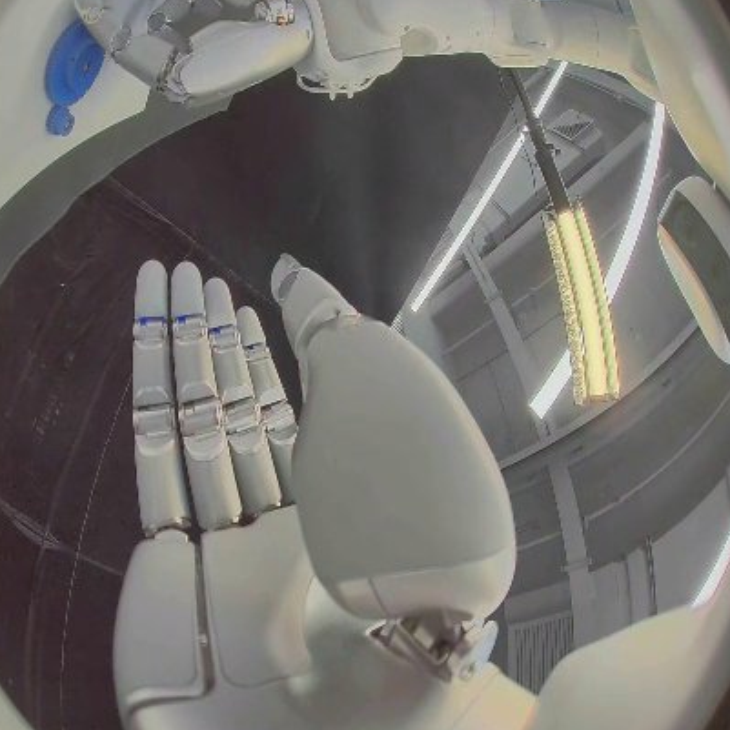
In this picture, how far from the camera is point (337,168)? 74.6 cm.
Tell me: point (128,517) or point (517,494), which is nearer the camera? Point (128,517).
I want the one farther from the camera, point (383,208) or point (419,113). Point (383,208).
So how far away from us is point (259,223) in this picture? 74.8 cm.
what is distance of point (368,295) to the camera 118.4 cm.
